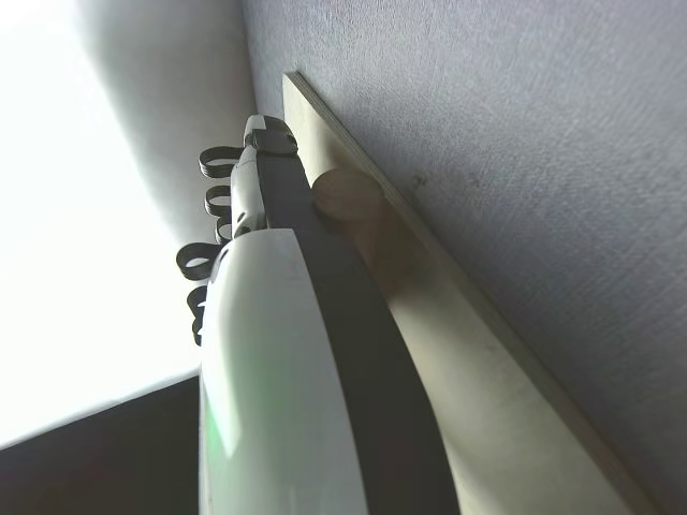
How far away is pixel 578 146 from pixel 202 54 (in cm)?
25.9

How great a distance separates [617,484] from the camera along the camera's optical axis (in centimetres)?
8.2

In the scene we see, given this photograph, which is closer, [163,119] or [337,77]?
[337,77]

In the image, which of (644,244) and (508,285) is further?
(508,285)

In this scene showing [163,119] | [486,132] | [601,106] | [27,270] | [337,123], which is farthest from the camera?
[27,270]

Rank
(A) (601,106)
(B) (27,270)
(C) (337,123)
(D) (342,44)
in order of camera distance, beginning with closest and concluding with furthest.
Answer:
(A) (601,106) < (D) (342,44) < (C) (337,123) < (B) (27,270)

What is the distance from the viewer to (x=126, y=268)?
33.6 centimetres

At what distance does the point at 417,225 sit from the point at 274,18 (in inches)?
5.93

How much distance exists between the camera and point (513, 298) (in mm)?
98

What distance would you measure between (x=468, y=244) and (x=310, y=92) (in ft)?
0.384

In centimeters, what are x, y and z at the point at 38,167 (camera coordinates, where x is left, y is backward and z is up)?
(23.7, -24.0, 8.8)

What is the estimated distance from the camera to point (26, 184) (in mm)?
245

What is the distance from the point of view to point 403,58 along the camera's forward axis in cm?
10.3

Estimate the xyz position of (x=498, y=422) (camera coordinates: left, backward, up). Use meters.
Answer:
(-0.049, -0.116, -0.047)

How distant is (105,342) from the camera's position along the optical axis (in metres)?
0.398

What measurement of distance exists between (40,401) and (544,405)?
58.4cm

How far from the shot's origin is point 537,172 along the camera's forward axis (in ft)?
0.254

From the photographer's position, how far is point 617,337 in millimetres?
74

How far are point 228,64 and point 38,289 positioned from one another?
277mm

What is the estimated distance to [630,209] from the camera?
0.063m

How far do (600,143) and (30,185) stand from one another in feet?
1.156

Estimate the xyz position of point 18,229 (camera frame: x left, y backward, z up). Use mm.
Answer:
(278, -265, 47)
